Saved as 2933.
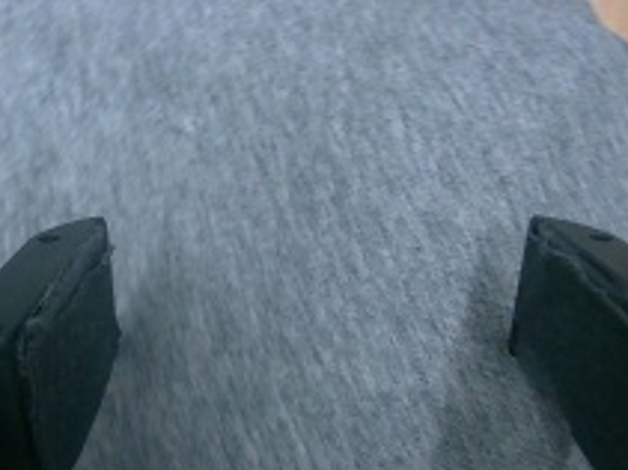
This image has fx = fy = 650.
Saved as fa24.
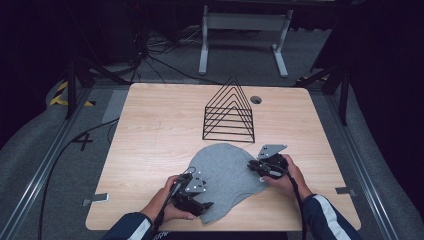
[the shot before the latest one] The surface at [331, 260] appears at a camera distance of 0.11 metres.
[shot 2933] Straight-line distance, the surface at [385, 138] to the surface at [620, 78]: 0.05 metres.
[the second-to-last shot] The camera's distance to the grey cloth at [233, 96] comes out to 0.12 metres.
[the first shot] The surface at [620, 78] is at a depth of 0.13 metres.
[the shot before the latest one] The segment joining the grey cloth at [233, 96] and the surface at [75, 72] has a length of 0.03 metres.
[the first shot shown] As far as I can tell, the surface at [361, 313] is 0.10 metres from the camera.
